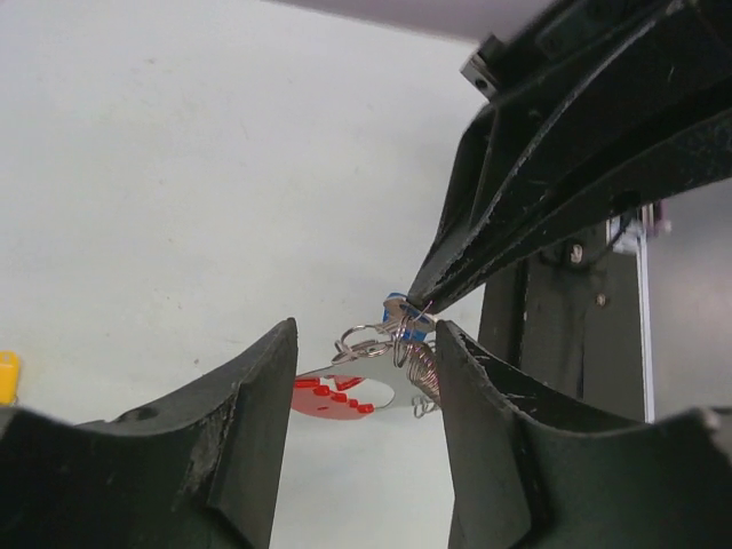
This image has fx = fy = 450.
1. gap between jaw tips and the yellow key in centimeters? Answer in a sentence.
The gap between the jaw tips and the yellow key is about 38.1 cm.
